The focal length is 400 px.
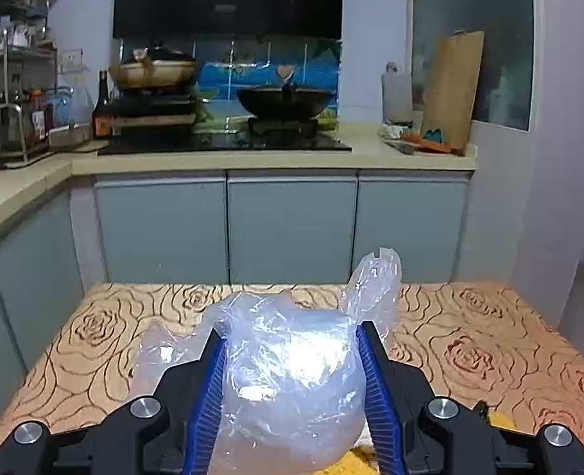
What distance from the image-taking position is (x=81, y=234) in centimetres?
100.4

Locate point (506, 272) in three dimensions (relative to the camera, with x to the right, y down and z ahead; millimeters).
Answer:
(610, 99, 1006)

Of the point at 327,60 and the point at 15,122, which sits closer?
the point at 15,122

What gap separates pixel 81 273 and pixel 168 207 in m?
0.342

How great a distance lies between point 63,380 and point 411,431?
0.399 meters

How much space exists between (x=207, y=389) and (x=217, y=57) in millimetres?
1528

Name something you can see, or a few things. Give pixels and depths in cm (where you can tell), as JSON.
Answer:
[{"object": "clear plastic bag", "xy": [290, 389]}, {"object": "table", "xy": [495, 325], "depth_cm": 47.2}]

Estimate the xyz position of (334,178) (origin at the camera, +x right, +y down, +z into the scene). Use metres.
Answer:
(0.117, -0.163, 1.077)

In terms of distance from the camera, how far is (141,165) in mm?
973

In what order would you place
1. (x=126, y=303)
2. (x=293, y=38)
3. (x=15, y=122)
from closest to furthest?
1. (x=126, y=303)
2. (x=15, y=122)
3. (x=293, y=38)

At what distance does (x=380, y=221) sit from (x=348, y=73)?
722 mm

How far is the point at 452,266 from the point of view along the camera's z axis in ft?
4.122

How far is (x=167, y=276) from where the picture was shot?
1090mm

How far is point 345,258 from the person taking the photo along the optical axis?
3.836ft

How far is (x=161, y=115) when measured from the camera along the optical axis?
1.050m

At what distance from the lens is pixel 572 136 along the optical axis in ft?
2.818

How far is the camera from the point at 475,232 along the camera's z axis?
1.145m

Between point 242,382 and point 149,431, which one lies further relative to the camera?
point 242,382
